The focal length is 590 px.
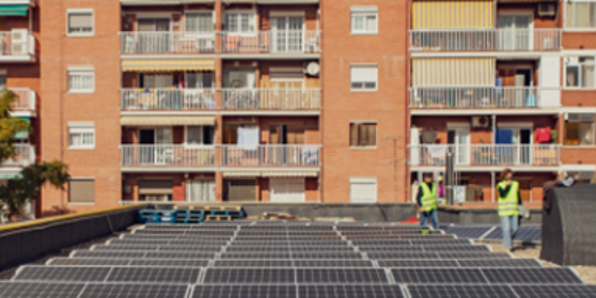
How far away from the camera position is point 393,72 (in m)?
32.6

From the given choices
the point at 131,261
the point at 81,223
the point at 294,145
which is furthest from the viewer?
the point at 294,145

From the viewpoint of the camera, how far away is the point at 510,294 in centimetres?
896

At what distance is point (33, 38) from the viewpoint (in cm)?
3244

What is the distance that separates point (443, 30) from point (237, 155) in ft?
42.8

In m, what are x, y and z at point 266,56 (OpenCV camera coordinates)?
(-1.79, -4.98, 32.55)

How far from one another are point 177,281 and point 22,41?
1077 inches

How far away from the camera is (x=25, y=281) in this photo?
890cm

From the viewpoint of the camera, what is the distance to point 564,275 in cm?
993

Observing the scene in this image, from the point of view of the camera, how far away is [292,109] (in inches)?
1276

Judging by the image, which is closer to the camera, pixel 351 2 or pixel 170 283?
pixel 170 283

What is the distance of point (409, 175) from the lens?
1280 inches

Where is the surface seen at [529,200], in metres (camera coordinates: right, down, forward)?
(12.57, 2.86, 32.73)

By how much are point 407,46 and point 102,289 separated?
26.8 meters

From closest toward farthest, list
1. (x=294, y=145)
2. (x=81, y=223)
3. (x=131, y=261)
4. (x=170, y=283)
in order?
1. (x=170, y=283)
2. (x=131, y=261)
3. (x=81, y=223)
4. (x=294, y=145)

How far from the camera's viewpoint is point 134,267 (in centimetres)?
1046

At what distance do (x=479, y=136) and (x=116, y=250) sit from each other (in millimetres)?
24605

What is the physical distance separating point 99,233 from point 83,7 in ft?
59.7

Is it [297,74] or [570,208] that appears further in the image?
[297,74]

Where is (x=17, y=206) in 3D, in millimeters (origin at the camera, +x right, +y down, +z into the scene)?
(-11406, 2349, 23314)

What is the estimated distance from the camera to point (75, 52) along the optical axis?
3229 cm

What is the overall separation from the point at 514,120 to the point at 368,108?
27.5 feet

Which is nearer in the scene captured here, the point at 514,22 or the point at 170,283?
the point at 170,283
